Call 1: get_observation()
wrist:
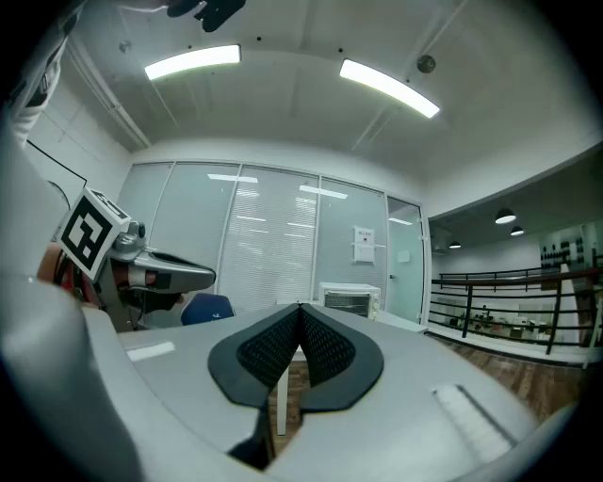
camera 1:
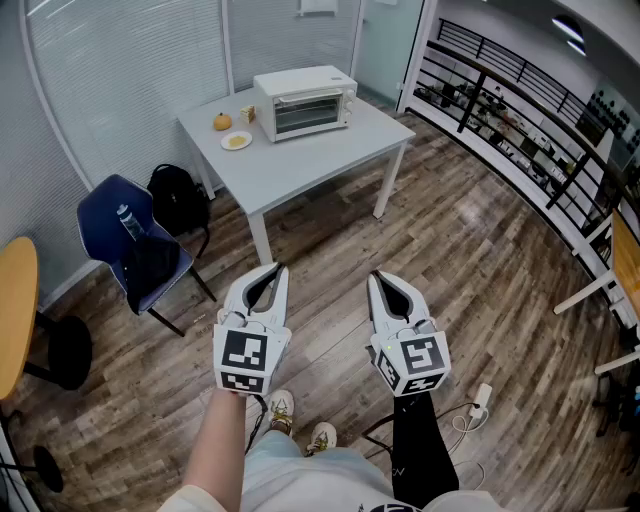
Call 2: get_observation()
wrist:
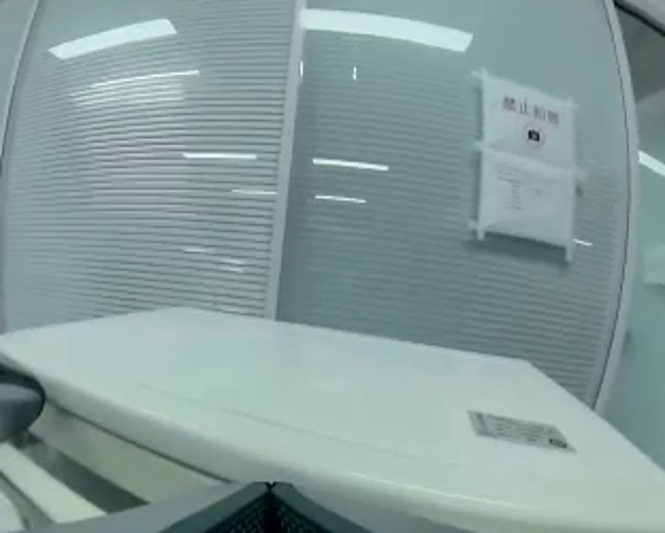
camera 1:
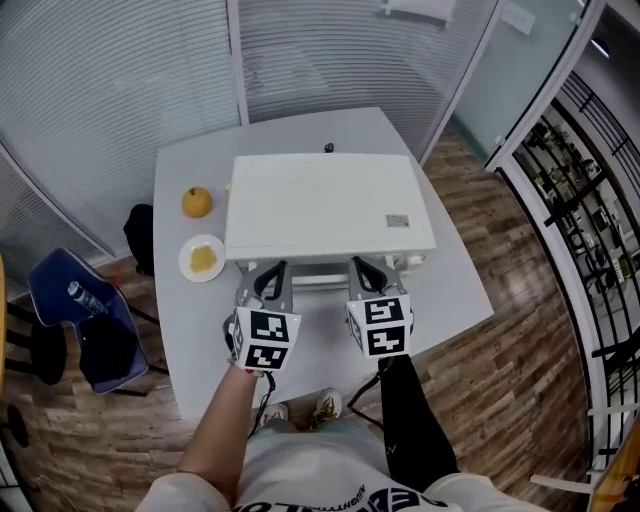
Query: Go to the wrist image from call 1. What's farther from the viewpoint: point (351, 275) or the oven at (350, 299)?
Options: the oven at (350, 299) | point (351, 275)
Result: point (351, 275)
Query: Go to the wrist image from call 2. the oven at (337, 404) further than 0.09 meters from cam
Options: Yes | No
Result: Yes
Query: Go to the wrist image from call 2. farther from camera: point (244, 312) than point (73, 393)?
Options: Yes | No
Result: Yes
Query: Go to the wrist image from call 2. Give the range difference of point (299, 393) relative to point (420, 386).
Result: -0.03 meters
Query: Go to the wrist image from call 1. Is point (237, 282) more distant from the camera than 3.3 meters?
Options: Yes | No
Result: No
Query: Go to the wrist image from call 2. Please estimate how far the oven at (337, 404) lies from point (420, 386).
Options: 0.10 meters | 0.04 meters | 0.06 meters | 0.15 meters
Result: 0.06 meters
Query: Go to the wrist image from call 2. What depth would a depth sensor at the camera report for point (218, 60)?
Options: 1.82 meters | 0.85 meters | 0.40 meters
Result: 0.85 meters
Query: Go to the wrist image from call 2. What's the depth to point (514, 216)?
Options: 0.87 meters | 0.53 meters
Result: 0.87 meters
